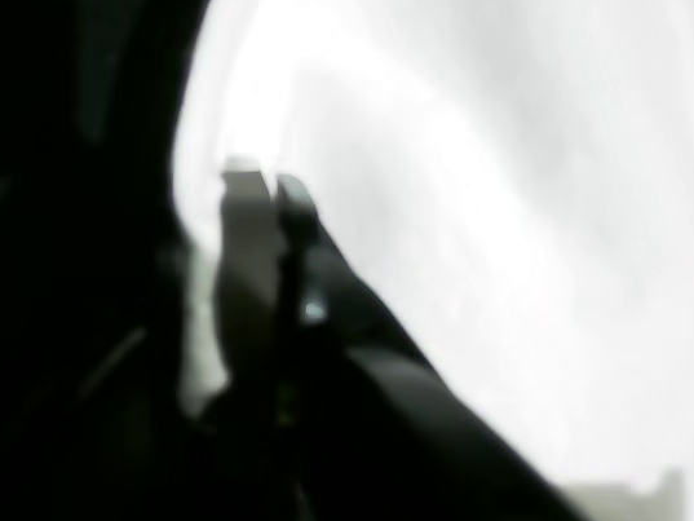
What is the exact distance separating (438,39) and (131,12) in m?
0.054

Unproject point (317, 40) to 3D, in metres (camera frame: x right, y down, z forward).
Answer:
(-0.006, -0.037, 0.120)

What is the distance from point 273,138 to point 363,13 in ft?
0.088

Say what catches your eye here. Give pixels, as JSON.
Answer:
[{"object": "t-shirt", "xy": [618, 189]}]

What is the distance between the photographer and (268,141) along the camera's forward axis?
0.117 metres

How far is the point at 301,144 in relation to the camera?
0.393 ft

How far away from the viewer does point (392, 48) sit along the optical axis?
0.411 ft

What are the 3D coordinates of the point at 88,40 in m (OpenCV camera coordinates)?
(-0.045, -0.038, 0.117)

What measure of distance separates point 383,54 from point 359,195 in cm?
2.5

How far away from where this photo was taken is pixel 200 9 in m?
0.118

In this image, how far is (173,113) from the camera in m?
0.117

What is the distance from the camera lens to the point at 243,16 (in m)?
0.115

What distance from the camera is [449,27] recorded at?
129 mm

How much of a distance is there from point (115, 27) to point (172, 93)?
0.016m

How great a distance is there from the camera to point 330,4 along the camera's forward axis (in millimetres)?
120
